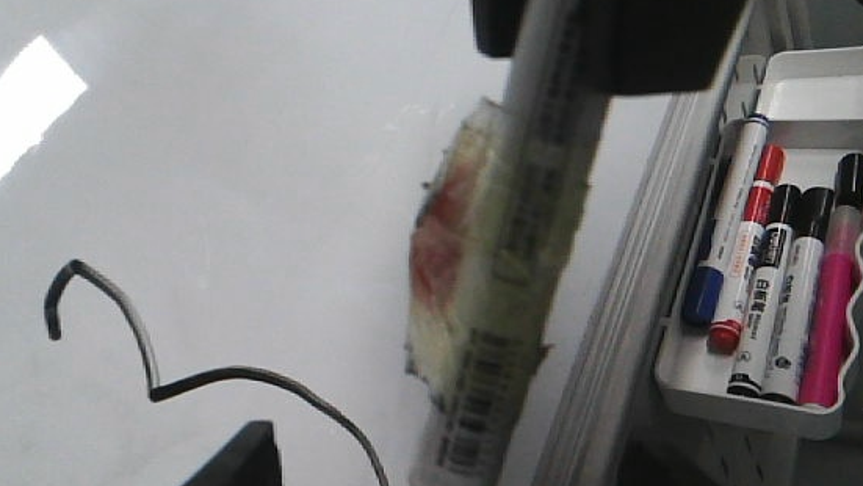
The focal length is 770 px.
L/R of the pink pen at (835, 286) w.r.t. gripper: Right
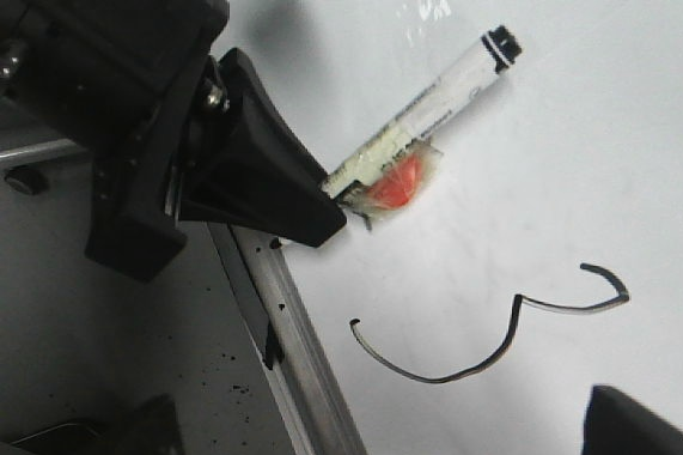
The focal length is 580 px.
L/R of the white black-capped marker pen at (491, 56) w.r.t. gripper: Right
